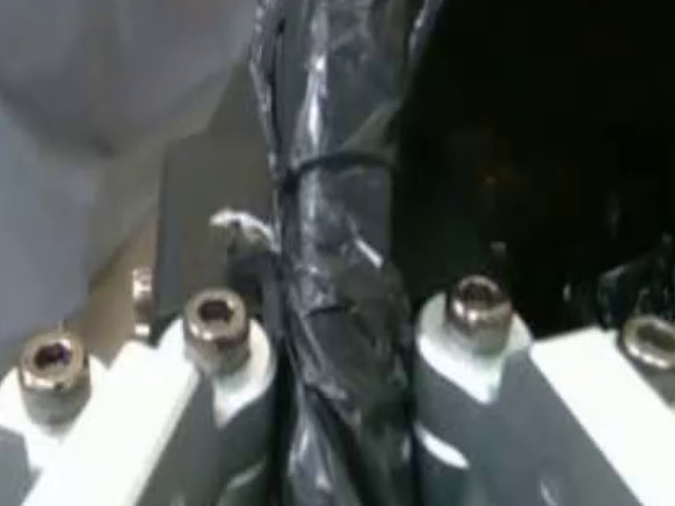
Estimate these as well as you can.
Depth reading at the point at (324, 436) in cm? Digits only. 9.8
How far is the point at (674, 82) from me, looking through this camera in cm? Digits only. 22.8
Please report the distance between the lens and the point at (479, 317). (Unit: cm) Digits only. 10.1
Quick one: depth of the point at (455, 366) in cm? Digits only. 10.0
The point at (615, 98) — depth in cm? Digits only. 22.5
